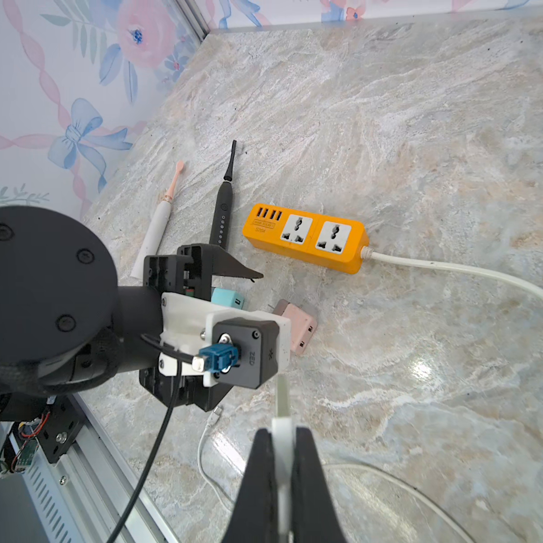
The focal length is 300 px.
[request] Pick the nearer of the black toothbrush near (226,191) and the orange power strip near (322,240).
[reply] It looks like the orange power strip is nearer.
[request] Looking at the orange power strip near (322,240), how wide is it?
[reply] 5.4 centimeters, roughly.
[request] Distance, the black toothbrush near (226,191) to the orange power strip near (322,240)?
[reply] It's about 19.5 centimeters.
